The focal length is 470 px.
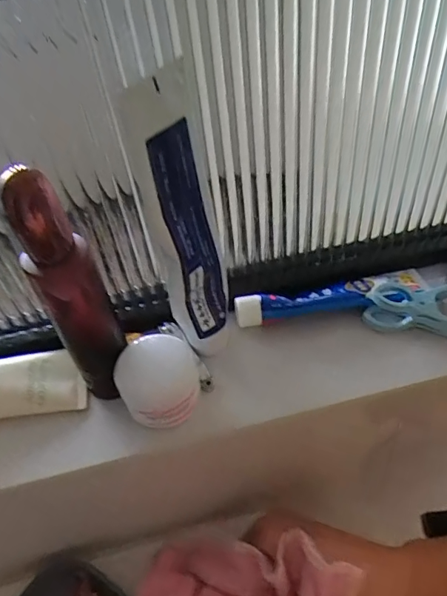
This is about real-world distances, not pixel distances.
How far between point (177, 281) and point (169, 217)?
0.050 metres

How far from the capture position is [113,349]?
0.348 m

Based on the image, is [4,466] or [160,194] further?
[4,466]

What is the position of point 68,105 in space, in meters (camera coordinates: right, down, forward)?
(-0.304, -0.377, 0.949)

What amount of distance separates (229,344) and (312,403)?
0.081m

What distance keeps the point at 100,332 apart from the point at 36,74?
799 millimetres

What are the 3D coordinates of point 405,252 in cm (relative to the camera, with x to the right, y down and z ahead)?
(16.6, -4.1, 42.9)

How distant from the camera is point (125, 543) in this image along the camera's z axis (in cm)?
43.1

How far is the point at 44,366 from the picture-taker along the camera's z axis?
38.0cm

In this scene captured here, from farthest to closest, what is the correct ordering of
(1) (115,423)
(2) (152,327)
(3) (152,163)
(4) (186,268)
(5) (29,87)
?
(5) (29,87) > (2) (152,327) > (1) (115,423) > (4) (186,268) > (3) (152,163)

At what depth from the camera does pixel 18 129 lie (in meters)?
1.050

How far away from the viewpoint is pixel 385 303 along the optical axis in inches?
14.46

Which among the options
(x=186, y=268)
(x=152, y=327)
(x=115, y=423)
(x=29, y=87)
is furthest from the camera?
(x=29, y=87)

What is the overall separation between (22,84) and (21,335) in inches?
29.72

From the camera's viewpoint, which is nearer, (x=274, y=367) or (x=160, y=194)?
(x=160, y=194)

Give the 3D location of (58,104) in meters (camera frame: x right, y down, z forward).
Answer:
(-0.328, -0.385, 0.963)

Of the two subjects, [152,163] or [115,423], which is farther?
[115,423]

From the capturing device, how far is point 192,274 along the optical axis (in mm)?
334

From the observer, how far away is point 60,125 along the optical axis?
0.995 m

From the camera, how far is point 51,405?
36.3 centimetres

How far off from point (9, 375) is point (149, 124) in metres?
0.226

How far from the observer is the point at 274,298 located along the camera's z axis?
39.9cm

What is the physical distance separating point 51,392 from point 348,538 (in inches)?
10.43
